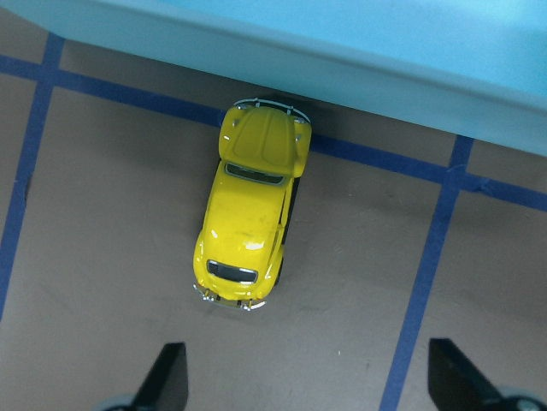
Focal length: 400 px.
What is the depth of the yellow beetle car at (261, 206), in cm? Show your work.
True span ≈ 4.3 cm
Edges: (210, 194), (290, 213)
Apparent span = √((290 − 210)² + (213 − 194)²) = 82 px
Depth = focal length × true span ÷ apparent span = 400 × 4.3 ÷ 82 = 21.0 cm
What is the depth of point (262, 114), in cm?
20.7
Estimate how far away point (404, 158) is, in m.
0.226
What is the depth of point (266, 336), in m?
0.232
